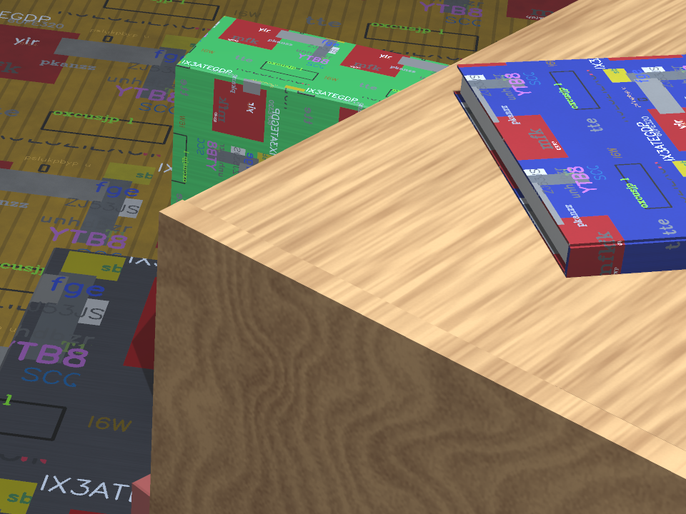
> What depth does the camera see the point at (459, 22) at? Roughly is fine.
Approximately 308 cm.
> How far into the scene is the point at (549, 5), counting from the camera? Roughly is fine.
About 316 cm from the camera.
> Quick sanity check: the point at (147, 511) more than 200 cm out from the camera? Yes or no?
No.
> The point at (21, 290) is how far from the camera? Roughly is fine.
I'd estimate 238 cm.
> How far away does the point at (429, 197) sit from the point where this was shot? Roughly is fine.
Estimated at 72 cm.
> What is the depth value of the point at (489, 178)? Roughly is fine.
73 cm or so.
